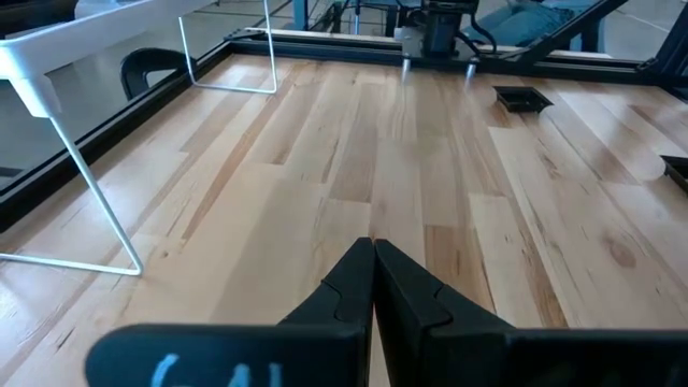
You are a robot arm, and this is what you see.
Q: The spot at pixel x=141, y=364 and the spot at pixel x=414, y=238: which one is nearer to the camera?
A: the spot at pixel x=141, y=364
Q: quick check: the spot at pixel x=43, y=142 or the spot at pixel x=515, y=51 closer to cam?
A: the spot at pixel x=515, y=51
Q: Estimate the camera's range to the spot at pixel x=602, y=216.
A: ~0.311 m
Q: I need to know if the spot at pixel x=116, y=226 is closer than 0.37 m to the camera. Return a boolean.
A: true
Q: How much distance separates the camera from the spot at pixel x=488, y=290?
A: ~0.242 m
Q: distance from the spot at pixel x=515, y=51 to the spot at pixel x=43, y=142?
A: ~2.652 m
